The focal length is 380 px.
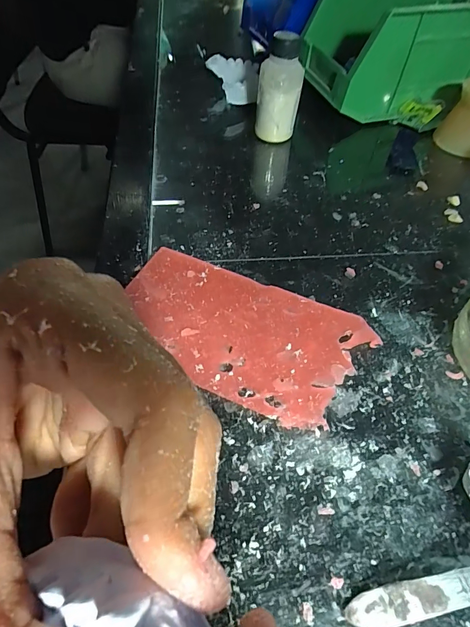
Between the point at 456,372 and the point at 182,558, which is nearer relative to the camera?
the point at 182,558

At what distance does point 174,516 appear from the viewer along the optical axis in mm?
69

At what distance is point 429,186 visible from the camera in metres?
0.30

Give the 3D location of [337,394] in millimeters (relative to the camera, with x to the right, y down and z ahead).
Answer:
(52, 41, 188)

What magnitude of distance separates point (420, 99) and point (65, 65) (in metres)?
1.03

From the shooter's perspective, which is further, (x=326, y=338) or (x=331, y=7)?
(x=331, y=7)

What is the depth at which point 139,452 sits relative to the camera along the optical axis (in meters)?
0.07

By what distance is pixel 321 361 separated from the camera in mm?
196

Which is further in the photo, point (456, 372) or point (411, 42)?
point (411, 42)

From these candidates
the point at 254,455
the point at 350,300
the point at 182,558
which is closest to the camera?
the point at 182,558

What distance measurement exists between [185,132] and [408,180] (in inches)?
7.59

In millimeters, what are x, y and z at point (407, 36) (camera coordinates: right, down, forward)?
(139, -223, 301)

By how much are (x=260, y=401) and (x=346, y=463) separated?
47 mm

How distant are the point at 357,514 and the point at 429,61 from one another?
0.37 metres

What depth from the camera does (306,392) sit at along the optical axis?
185mm

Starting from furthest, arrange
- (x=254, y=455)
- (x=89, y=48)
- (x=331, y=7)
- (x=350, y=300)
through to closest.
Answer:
(x=89, y=48) → (x=331, y=7) → (x=350, y=300) → (x=254, y=455)

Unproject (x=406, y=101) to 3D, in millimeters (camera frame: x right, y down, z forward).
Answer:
(160, -198, 350)

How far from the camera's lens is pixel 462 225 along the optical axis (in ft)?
0.89

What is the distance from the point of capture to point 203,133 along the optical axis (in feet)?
1.11

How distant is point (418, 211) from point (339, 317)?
0.13m

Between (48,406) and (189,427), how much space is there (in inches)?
2.28

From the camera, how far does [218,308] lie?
214mm

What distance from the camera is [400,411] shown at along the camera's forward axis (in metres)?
0.19
